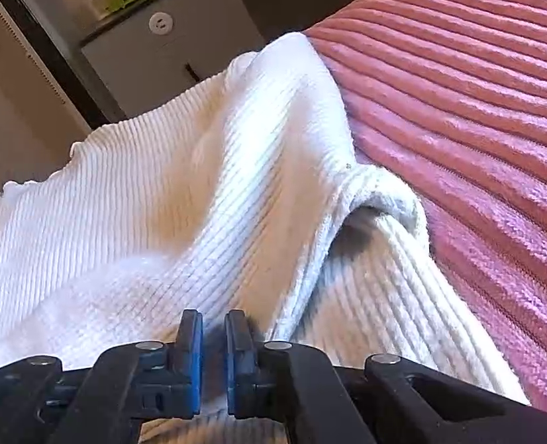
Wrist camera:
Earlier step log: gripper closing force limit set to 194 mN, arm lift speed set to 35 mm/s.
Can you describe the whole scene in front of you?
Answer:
A pale, finely ribbed cloth lies in folds across most of the view, with a pink, wider-ribbed surface to its right. At the upper left is a dark grey area with a small round, light-coloured spot on it. Black gripper parts show along the bottom edge.
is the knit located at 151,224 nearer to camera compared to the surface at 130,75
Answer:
Yes.
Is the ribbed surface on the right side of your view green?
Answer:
No, the ribbed surface on the right is pink.
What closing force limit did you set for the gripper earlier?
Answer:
I set the gripper closing force limit to 194 mN.
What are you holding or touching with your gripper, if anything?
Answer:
My black gripper parts are right over the pale ribbed cloth, but I can't tell for sure whether they are gripping it.
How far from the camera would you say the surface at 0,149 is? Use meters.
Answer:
1.58
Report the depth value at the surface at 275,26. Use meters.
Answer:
1.58
